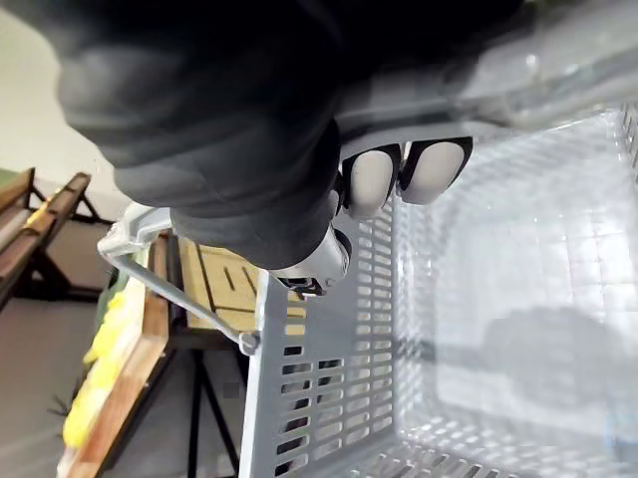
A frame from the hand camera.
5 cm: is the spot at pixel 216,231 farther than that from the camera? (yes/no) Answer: yes
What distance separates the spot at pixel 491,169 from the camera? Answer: 29.5 cm
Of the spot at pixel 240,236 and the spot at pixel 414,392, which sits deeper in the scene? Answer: the spot at pixel 414,392
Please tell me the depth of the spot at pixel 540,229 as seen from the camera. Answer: 26.3 cm
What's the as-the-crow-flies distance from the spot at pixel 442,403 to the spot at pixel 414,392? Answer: 2.8 cm
